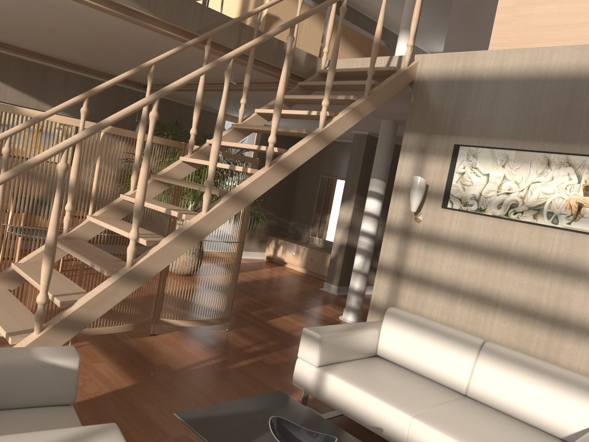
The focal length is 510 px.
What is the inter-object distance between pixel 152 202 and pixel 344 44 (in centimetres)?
412

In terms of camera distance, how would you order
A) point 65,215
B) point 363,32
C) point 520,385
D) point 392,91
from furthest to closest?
point 363,32, point 392,91, point 65,215, point 520,385

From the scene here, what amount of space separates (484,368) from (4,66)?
20.2 feet

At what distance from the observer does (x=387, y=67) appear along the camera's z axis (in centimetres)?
412

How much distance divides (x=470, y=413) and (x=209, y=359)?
6.63 feet

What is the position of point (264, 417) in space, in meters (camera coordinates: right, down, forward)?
(-0.15, 0.99, 2.56)

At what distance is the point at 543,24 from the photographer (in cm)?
367

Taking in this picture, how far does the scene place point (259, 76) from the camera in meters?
5.14

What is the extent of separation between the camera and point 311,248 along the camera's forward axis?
8702 mm

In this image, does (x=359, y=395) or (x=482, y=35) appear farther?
(x=482, y=35)

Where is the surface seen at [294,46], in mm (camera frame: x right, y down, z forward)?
(3, -1518, 4451)

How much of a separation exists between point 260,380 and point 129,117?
486 cm

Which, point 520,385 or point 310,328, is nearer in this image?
point 520,385

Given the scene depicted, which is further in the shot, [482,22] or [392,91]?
[482,22]

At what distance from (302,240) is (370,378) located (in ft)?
21.2

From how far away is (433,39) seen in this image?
1103cm

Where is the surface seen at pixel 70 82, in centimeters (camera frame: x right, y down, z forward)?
(-292, -181, 665)

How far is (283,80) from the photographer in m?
3.24

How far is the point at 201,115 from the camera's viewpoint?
8.08 m

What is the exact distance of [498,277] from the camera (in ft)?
11.7

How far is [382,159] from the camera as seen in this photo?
5901mm

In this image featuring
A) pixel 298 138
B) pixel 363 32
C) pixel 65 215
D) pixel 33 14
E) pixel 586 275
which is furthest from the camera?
pixel 298 138

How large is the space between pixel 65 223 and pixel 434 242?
2.66 meters
